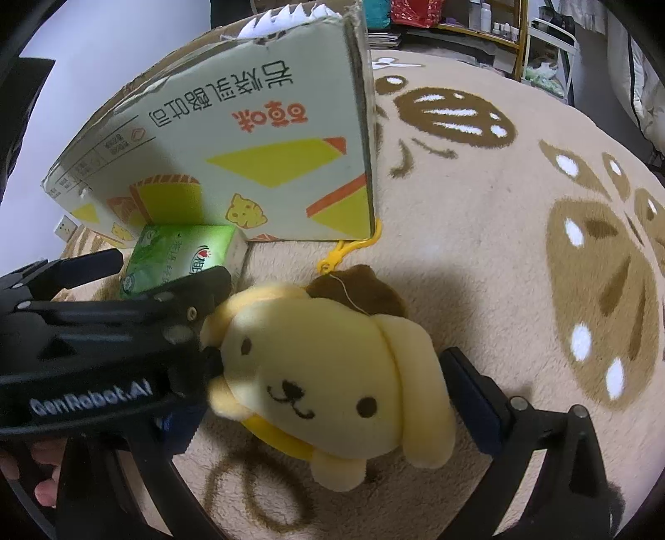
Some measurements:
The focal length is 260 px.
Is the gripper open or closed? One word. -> Open
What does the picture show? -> A black gripper has its jaws on either side of a pale yellow plush toy with floppy ears, which lies on a fuzzy beige surface beside a printed cardboard box and a green packet.
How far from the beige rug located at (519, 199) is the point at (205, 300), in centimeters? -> Roughly 19.2 cm.
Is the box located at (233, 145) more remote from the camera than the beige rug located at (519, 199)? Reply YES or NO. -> NO.
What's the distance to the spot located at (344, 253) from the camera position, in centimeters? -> Roughly 13.9 cm.
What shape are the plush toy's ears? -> They are long and rounded, like floppy ovals.
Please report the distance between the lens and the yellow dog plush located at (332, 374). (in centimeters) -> Roughly 7.5 cm.
